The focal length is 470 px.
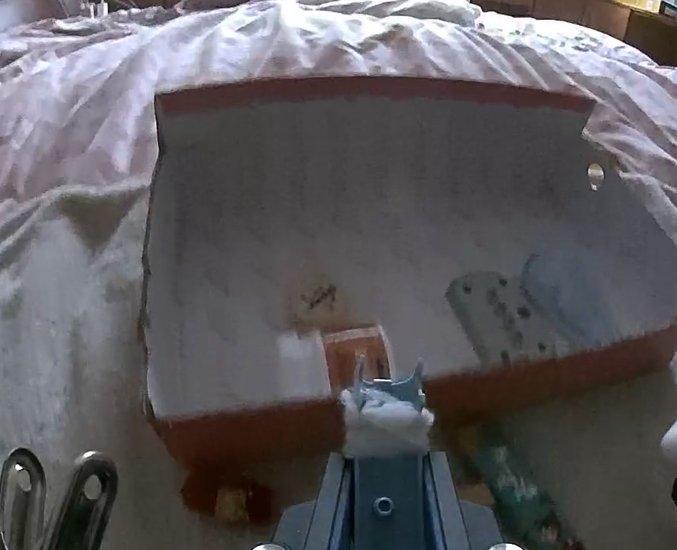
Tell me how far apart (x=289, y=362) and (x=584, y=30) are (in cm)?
155.3

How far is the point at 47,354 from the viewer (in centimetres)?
20.8

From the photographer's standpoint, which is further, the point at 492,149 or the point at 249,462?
the point at 492,149

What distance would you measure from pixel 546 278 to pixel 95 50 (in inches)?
26.87

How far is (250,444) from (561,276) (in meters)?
0.196

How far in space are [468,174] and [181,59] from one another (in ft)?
1.254

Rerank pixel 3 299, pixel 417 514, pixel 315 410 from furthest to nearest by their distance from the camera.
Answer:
pixel 3 299, pixel 315 410, pixel 417 514

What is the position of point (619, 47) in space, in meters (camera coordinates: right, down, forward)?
(0.812, -0.733, 1.125)

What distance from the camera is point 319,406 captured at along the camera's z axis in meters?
0.155

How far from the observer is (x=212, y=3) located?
102.4 centimetres

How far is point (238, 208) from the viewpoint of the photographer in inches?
11.47

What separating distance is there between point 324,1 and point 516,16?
1.827 metres

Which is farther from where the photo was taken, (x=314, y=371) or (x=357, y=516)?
(x=314, y=371)

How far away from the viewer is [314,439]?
174 mm

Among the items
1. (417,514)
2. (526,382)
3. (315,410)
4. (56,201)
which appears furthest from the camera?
(56,201)

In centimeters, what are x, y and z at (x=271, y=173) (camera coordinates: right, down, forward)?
(-4.1, -6.2, 27.9)

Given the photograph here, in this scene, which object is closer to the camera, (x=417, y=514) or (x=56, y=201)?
(x=417, y=514)

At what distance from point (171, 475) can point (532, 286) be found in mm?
212

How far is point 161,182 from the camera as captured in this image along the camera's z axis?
24.0cm

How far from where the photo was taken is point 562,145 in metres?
0.300

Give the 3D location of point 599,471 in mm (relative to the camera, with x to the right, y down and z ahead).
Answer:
(123, 91, 183)

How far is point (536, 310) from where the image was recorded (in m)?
0.243

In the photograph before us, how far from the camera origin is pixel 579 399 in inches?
8.32
